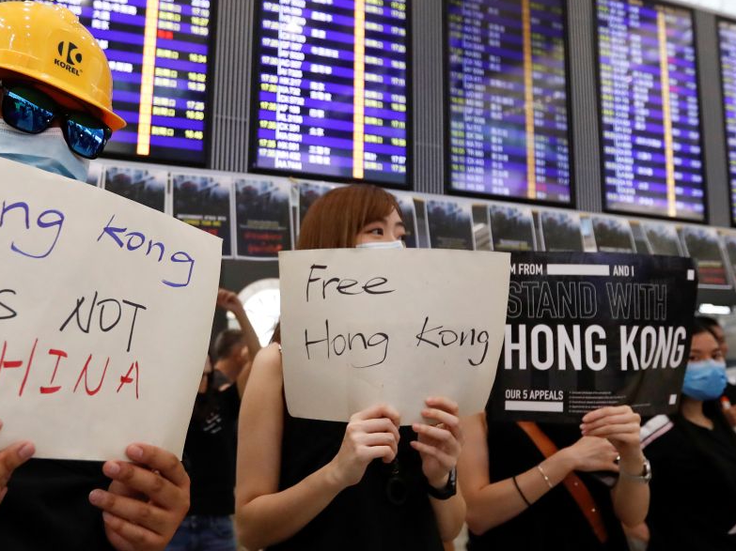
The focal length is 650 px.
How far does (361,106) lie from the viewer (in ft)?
10.7

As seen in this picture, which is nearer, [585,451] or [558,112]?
[585,451]

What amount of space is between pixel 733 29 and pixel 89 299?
5.11 metres

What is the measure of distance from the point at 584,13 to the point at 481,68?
0.92m

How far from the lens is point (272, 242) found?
9.51ft

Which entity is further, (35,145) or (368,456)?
(368,456)

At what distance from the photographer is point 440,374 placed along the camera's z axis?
1.15m

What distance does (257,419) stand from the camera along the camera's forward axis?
4.39ft

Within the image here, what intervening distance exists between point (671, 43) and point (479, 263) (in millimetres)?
3961

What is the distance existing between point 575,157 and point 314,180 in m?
1.67

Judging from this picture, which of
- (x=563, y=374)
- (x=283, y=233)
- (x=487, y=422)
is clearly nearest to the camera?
(x=563, y=374)

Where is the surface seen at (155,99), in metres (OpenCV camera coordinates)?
(-0.95, -0.79, 2.79)

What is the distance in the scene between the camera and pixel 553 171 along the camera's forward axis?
12.3ft

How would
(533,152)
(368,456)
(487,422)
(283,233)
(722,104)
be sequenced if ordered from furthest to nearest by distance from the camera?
(722,104)
(533,152)
(283,233)
(487,422)
(368,456)

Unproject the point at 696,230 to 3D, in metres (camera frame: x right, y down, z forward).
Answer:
(2.02, -0.28, 4.18)

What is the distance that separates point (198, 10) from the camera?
2.96 meters

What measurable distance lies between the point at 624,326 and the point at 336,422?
26.2 inches

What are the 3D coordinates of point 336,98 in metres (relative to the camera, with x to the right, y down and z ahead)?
(-0.16, -0.89, 3.20)

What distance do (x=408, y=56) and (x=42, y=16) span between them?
2.69 meters

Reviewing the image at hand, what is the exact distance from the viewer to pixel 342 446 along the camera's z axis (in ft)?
3.65

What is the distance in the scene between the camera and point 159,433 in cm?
80

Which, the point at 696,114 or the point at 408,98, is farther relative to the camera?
the point at 696,114

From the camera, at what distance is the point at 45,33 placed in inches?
37.7
